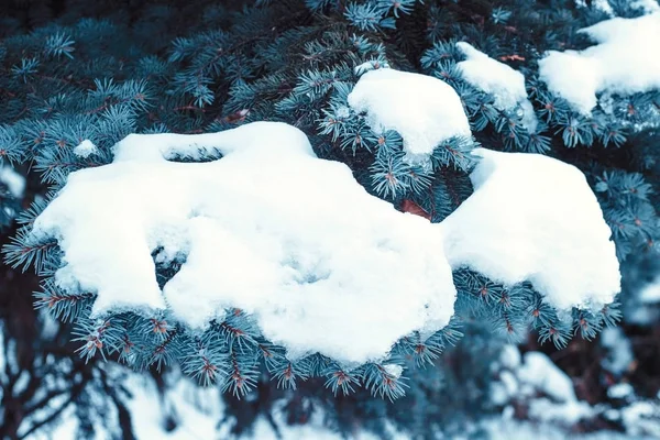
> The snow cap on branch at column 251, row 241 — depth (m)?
Approx. 1.007 metres
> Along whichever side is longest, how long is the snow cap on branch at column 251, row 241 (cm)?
Approx. 44.0 centimetres
